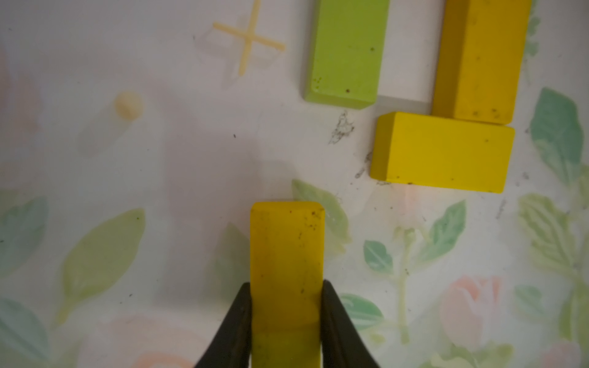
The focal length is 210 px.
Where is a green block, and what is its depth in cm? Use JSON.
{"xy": [350, 22], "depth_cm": 8.7}
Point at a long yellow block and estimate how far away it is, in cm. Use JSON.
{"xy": [432, 151], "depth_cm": 9.5}
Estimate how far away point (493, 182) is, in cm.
9.9
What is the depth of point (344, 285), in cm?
11.3
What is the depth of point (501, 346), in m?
0.126
